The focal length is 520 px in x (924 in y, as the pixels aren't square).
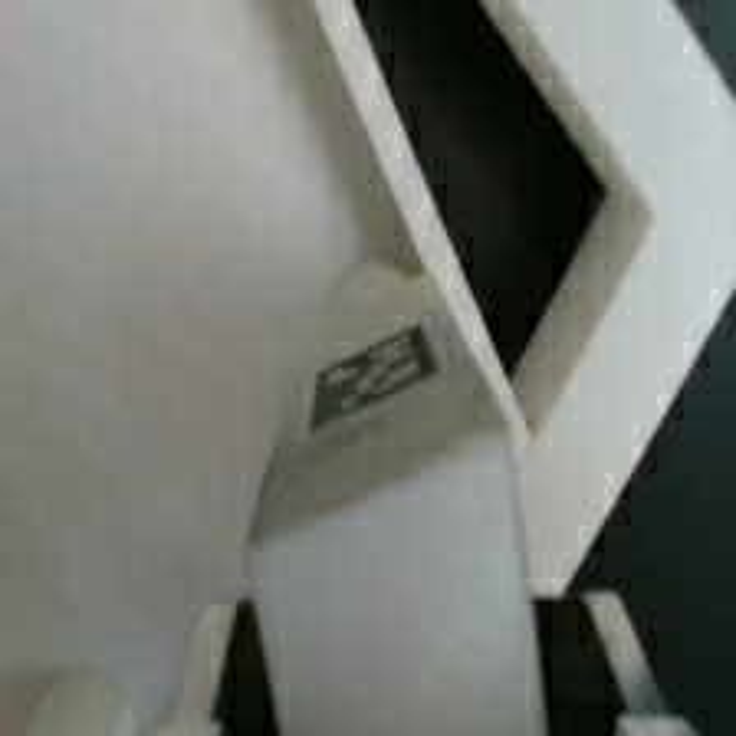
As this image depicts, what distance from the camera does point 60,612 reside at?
0.171m

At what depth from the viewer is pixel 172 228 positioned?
150 millimetres

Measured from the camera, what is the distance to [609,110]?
4.58 inches

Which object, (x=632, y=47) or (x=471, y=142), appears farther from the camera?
(x=471, y=142)

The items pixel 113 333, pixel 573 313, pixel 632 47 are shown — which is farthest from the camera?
pixel 113 333

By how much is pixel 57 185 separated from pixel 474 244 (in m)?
0.120

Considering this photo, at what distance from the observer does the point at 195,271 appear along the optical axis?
152mm

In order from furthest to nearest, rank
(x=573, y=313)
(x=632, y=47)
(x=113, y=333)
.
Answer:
1. (x=113, y=333)
2. (x=573, y=313)
3. (x=632, y=47)

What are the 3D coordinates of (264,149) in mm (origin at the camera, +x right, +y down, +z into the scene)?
(-30, -34, 145)

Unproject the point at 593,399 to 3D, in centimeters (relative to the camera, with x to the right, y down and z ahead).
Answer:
(5.3, 0.5, 12.6)

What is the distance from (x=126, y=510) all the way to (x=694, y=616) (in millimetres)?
178

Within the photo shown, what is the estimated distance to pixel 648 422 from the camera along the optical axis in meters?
0.126

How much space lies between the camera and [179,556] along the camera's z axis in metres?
0.166

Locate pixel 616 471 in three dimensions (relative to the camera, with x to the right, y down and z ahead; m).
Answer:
(0.060, 0.015, 0.128)

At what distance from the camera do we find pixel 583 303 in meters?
0.133

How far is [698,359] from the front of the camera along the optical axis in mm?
149

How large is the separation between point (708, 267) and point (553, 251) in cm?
3.7

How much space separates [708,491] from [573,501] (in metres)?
0.056

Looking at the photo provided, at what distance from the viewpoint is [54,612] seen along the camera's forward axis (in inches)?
6.76

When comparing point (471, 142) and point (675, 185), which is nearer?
point (675, 185)

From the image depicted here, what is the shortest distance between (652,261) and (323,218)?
0.084 m

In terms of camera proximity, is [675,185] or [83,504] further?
[83,504]

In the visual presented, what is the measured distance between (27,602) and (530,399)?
16.4 centimetres
